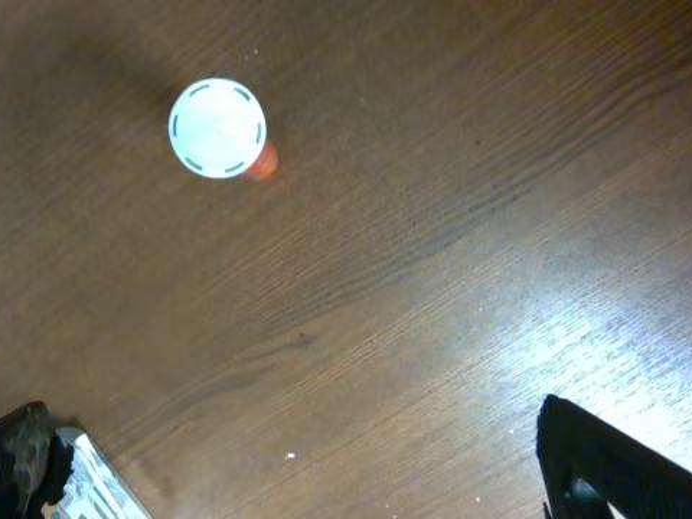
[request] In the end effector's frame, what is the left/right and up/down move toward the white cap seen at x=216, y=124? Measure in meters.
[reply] Move the gripper 0.022m to the left and 0.045m up.
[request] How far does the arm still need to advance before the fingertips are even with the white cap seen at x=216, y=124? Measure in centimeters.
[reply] 9.8cm forward.
